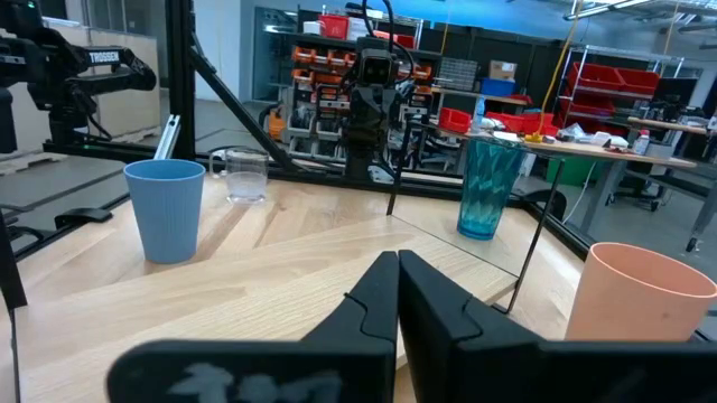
Laying a cloth over one half of the frame, left or right, which half leaves the blue cup seen at (165,180) uncovered?
right

In a 180-degree rotated copy of this photo, is the gripper to the left of the orange cup seen at (645,296)?
no

Suppose a bug flipped the camera feed horizontally. Would the blue cup seen at (165,180) then show up to the left or right of the orange cup seen at (645,296)?
right

With scissors working down from the picture's top, which of the orange cup seen at (645,296) or the blue cup seen at (165,180) do they reach first?
the blue cup

Using the usual image convention with the origin at the top-left corner, which has a greater row index: the blue cup seen at (165,180) or the orange cup seen at (645,296)?
the orange cup

